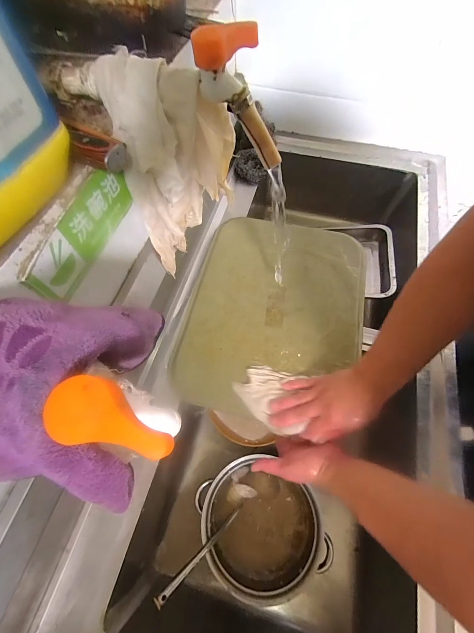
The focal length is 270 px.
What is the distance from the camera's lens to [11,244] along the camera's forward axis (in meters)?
0.246

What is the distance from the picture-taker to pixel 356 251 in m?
0.600

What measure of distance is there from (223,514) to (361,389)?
0.407 meters

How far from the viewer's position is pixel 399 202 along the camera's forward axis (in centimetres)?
77.8

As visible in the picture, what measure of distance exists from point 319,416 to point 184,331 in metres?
0.280

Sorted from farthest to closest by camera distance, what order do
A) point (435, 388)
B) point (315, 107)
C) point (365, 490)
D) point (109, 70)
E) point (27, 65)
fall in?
1. point (315, 107)
2. point (435, 388)
3. point (365, 490)
4. point (109, 70)
5. point (27, 65)

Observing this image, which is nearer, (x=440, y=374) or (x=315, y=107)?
(x=440, y=374)

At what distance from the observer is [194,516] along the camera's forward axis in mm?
573

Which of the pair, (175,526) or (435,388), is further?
(175,526)

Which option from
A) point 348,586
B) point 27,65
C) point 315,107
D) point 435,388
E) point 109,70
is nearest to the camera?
point 27,65

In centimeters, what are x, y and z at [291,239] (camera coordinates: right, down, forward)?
(12.4, -17.5, 61.2)

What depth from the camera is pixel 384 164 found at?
77.1 centimetres

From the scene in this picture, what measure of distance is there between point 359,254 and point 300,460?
1.440 ft

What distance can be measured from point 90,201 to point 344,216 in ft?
2.914

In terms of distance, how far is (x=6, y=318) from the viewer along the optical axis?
0.155m

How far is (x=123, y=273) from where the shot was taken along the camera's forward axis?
417mm

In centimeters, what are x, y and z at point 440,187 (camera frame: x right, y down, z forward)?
(52.7, -33.3, 69.9)

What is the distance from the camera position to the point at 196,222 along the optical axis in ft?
1.528

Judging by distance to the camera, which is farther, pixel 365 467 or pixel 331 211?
pixel 331 211

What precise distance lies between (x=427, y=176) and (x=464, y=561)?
83.6 centimetres

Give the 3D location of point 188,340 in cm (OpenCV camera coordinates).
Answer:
(-9.1, 4.5, 51.3)

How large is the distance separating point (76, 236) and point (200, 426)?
0.537 meters

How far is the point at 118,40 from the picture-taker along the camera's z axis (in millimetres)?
348
